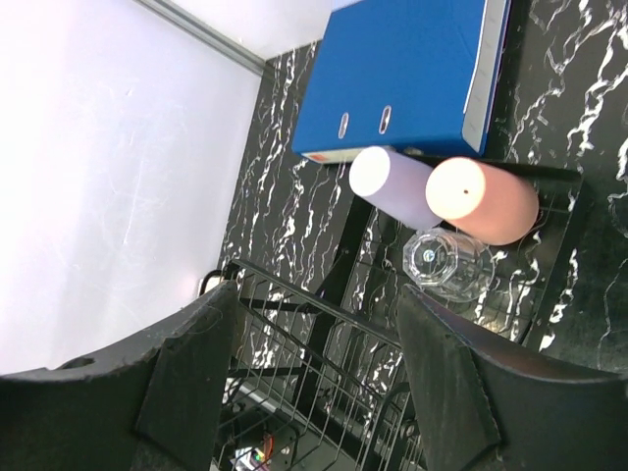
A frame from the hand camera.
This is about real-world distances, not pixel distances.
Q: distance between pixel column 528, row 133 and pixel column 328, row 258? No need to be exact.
approximately 36 centimeters
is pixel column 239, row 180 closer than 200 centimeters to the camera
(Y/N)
Y
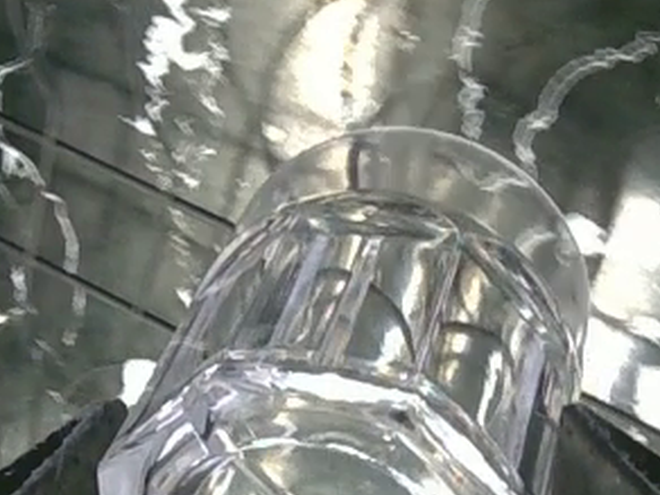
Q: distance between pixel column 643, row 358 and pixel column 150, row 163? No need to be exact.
approximately 14 centimeters
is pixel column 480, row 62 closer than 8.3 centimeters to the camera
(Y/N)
N
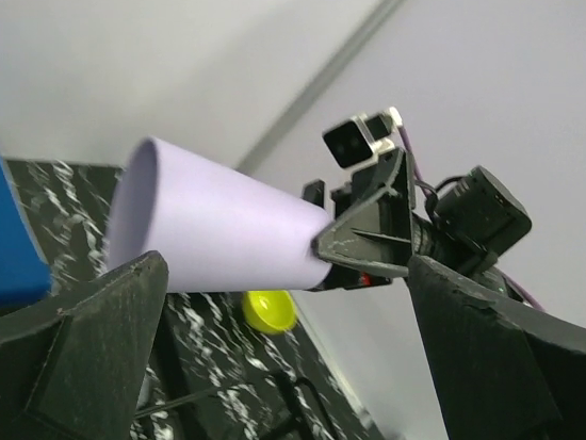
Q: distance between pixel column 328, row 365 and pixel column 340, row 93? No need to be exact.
approximately 60 centimeters
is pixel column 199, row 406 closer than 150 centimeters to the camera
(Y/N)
Y
